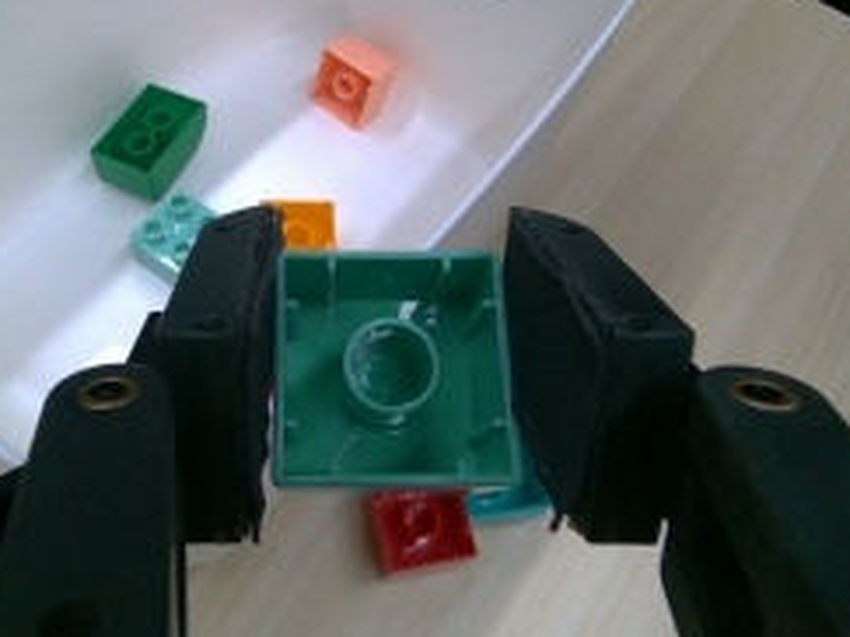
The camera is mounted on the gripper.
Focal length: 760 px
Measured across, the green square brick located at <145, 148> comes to 3.7 centimetres.
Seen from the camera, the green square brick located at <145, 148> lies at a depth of 34.1 centimetres.
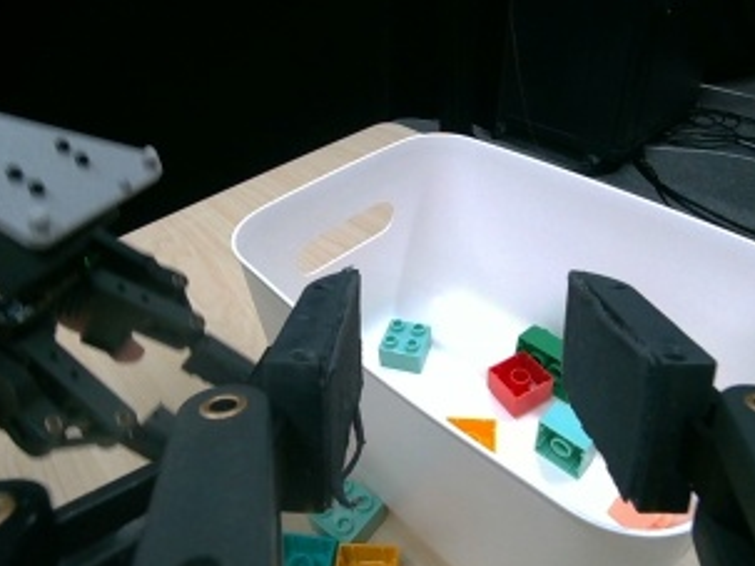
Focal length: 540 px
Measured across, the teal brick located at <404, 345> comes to 3.5 centimetres.
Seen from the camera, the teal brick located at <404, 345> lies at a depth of 38.7 centimetres.
